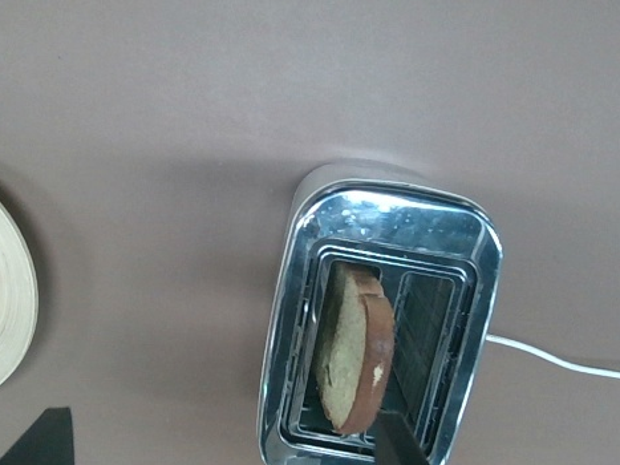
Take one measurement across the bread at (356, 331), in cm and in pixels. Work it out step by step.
True size ~ 11.4 cm
Opposite edges: (342, 434), (366, 269)
Size in pixels = sqrt((366 - 342)**2 + (434 - 269)**2) = 167 px
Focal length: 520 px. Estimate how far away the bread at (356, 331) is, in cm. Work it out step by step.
Distance = focal length * true size / size in pixels = 520 * 11.4 / 167 = 35.5 cm
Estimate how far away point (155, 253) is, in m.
0.564
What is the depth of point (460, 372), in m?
0.385
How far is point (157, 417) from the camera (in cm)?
60.7
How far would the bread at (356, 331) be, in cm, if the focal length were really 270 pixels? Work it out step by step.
Distance = focal length * true size / size in pixels = 270 * 11.4 / 167 = 18.4 cm
